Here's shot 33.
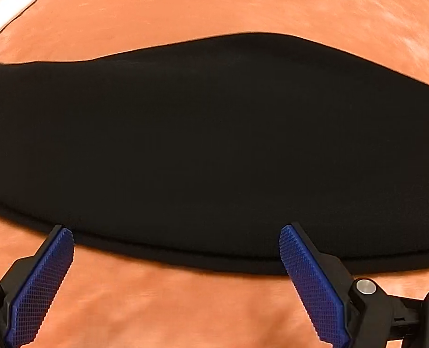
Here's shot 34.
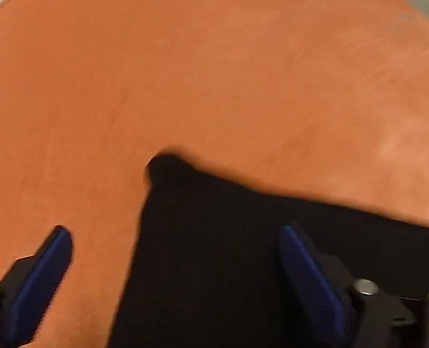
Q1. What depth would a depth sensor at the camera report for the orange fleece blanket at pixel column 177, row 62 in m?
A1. 0.325

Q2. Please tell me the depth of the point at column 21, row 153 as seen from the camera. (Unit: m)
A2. 0.224

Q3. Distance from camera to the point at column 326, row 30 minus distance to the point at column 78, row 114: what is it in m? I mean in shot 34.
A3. 0.178

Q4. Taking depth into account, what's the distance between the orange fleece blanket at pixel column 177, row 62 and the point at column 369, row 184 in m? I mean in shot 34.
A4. 0.251

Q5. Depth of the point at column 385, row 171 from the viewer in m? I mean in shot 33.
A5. 0.202

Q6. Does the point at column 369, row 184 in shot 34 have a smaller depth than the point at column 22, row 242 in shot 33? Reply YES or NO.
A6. NO.

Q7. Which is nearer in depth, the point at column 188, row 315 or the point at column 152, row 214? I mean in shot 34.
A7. point at column 188, row 315

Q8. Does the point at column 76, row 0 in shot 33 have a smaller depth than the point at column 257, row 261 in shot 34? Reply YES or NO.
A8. NO.

